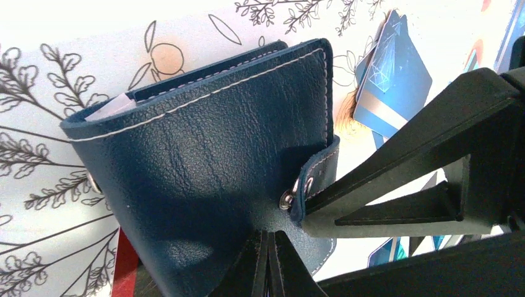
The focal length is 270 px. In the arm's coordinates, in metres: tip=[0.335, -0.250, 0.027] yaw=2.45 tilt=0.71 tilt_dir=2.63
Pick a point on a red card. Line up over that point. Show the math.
Red card: pixel (124, 260)
Spot straight below the gripper: (237, 220)
Offset right in the picture ≈ -0.043 m
Offset up in the picture ≈ 0.003 m
Picture right, in the arm's axes = (cos(yaw), sin(yaw)) = (cos(2.45), sin(2.45)) = (-0.770, 0.638)
Picture up, in the arm's axes = (-sin(yaw), cos(yaw)) = (-0.638, -0.770)
Move = offset right × picture right + offset up × picture up = -0.043 × (-0.770, 0.638) + 0.003 × (-0.638, -0.770) = (0.031, -0.030) m
Target = tip + move = (0.335, -0.250) + (0.031, -0.030) = (0.366, -0.280) m
Distance to move = √(0.031² + (-0.030)²) = 0.043 m
Lined up already (within 0.02 m)? 0.043 ≥ 0.02, so no
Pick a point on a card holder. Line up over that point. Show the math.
Card holder: pixel (205, 155)
Spot straight below the gripper: (237, 220)
Offset right in the picture ≈ -0.022 m
Offset up in the picture ≈ 0.039 m
Picture right, in the arm's axes = (cos(yaw), sin(yaw)) = (cos(2.45), sin(2.45)) = (-0.770, 0.638)
Picture up, in the arm's axes = (-sin(yaw), cos(yaw)) = (-0.638, -0.770)
Move = offset right × picture right + offset up × picture up = -0.022 × (-0.770, 0.638) + 0.039 × (-0.638, -0.770) = (-0.008, -0.044) m
Target = tip + move = (0.335, -0.250) + (-0.008, -0.044) = (0.327, -0.294) m
Distance to move = √((-0.008)² + (-0.044)²) = 0.045 m
Lined up already (within 0.02 m)? 0.045 ≥ 0.02, so no
